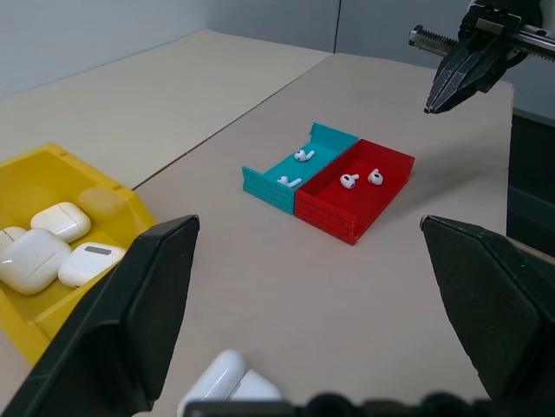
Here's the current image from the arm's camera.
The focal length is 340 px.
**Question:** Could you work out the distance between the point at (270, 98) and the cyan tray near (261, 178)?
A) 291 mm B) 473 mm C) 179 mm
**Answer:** A

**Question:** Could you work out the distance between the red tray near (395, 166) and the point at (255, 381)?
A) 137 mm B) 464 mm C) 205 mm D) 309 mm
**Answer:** D

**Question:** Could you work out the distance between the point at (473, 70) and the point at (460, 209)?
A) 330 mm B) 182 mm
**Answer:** B

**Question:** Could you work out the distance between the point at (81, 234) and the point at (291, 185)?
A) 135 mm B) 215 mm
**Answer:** B

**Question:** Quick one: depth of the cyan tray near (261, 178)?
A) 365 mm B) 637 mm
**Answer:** A

